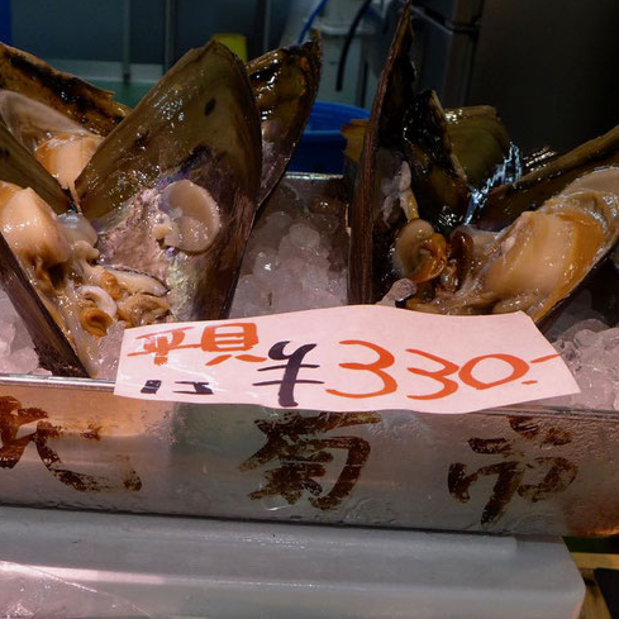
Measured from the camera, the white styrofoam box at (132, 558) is 18.3 inches away.
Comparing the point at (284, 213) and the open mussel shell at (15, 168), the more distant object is the point at (284, 213).
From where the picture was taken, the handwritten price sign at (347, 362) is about 17.1 inches away.
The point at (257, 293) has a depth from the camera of 22.7 inches.
